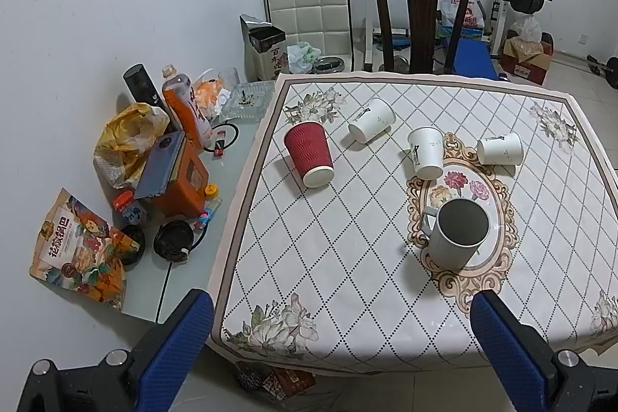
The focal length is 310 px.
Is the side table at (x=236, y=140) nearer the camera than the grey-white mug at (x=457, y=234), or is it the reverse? the grey-white mug
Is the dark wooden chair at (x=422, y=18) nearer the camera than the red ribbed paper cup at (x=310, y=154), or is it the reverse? the red ribbed paper cup
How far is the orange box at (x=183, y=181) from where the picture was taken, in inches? Close to 21 inches.
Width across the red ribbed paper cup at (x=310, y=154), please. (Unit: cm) Just about 8 centimeters.
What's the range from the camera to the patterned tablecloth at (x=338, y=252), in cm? Around 54 centimeters.
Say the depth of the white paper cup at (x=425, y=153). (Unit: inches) The depth is 23 inches.
